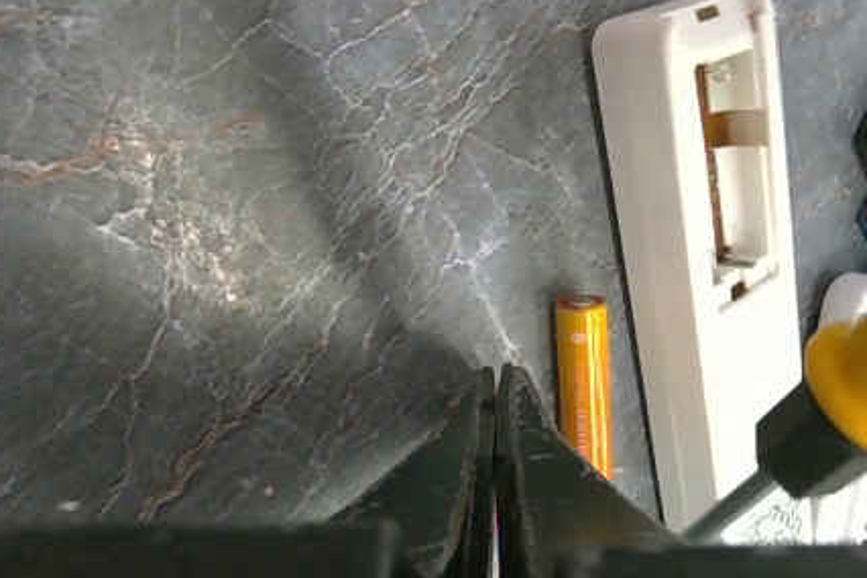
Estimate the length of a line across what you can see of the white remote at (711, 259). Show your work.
Physical size ≈ 3.8 cm
Endpoints: (622, 268), (793, 252)
Size in pixels = √((793 − 622)² + (268 − 252)²) = 172 px
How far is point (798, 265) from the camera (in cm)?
22.1
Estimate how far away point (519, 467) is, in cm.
9.7
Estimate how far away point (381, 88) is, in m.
0.13
